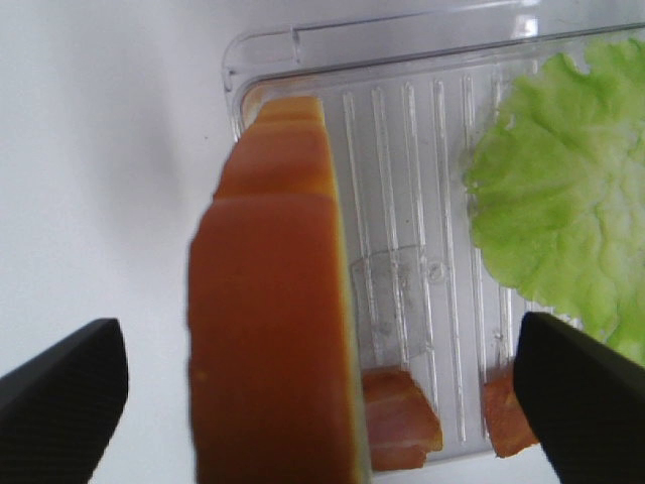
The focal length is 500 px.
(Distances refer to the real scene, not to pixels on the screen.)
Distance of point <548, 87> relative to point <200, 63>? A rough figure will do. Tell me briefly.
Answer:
Around 12 cm.
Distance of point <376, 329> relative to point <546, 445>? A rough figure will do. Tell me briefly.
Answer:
Around 10 cm.
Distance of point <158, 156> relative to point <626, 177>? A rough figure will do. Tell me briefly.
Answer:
Around 16 cm.
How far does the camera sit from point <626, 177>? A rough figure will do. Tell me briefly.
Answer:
Maybe 16 cm.
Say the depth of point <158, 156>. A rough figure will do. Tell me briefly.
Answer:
The camera is 18 cm from point <158, 156>.
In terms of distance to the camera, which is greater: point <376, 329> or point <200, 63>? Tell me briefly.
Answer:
The more distant is point <376, 329>.
